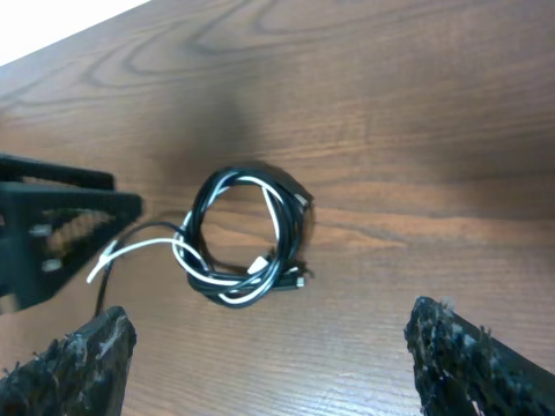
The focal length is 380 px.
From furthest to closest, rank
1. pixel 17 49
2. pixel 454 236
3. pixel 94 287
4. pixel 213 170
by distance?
pixel 17 49 → pixel 94 287 → pixel 213 170 → pixel 454 236

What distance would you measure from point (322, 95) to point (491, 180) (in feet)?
0.517

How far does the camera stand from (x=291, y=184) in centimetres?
33.0

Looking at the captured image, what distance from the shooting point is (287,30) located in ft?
1.262

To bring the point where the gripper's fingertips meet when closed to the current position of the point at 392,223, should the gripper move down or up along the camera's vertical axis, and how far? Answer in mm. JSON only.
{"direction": "up", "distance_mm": 23}

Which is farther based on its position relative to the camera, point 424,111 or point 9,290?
point 424,111

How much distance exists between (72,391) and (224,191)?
0.298 m

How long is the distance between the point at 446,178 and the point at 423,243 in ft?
0.164

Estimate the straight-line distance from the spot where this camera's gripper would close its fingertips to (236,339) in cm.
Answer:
23.1

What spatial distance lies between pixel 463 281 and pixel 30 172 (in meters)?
0.297

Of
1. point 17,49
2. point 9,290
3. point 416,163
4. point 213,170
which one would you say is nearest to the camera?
point 9,290

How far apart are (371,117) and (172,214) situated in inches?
8.44

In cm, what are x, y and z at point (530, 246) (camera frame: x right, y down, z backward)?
(15.7, 2.4, -24.0)

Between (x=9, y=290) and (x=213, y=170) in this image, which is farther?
(x=213, y=170)

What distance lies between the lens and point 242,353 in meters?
0.306

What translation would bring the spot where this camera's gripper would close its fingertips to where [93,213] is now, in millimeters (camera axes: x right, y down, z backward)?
(-104, -31, -121)

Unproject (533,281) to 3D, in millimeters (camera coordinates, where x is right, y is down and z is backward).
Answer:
(156, 45, -234)

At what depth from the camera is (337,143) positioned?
12.65 inches

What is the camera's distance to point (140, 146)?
17.23 inches

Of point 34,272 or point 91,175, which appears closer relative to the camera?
point 34,272

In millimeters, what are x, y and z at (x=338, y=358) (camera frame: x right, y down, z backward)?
(43, 108, -272)

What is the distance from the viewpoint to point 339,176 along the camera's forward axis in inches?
12.29

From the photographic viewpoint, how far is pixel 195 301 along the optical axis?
340 mm

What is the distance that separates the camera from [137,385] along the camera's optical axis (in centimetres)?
34.4

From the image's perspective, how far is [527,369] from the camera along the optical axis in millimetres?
64

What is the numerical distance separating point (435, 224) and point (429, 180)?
0.110 ft

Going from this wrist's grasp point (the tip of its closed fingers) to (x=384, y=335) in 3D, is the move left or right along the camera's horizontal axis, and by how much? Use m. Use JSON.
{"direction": "right", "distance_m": 0.078}
